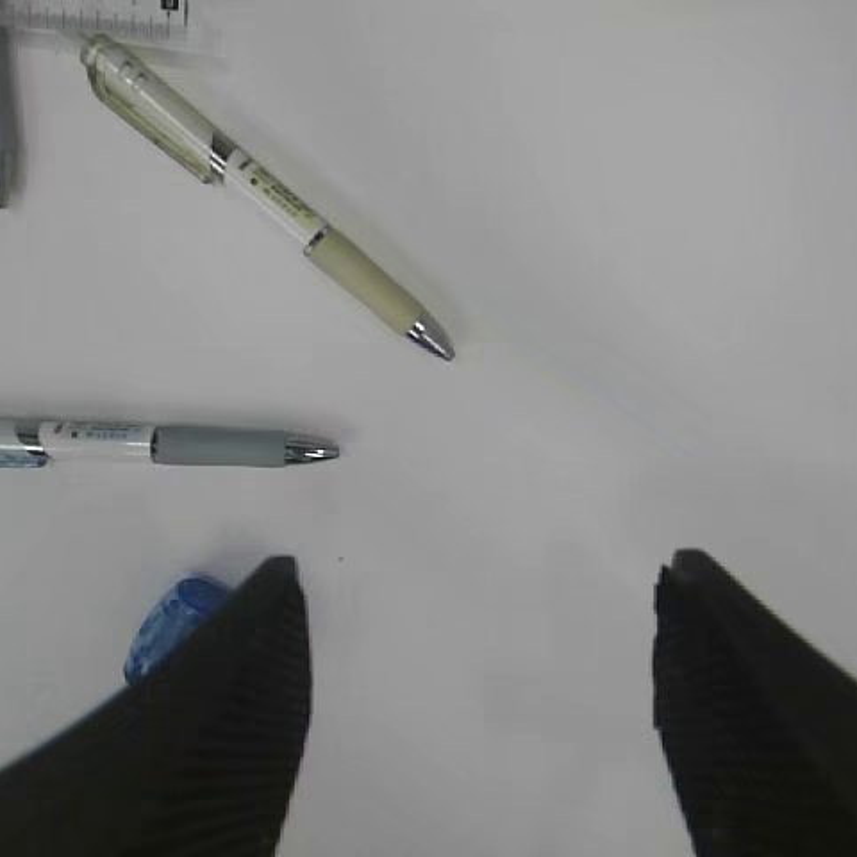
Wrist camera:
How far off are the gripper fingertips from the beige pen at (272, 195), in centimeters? 17.3 cm, roughly.
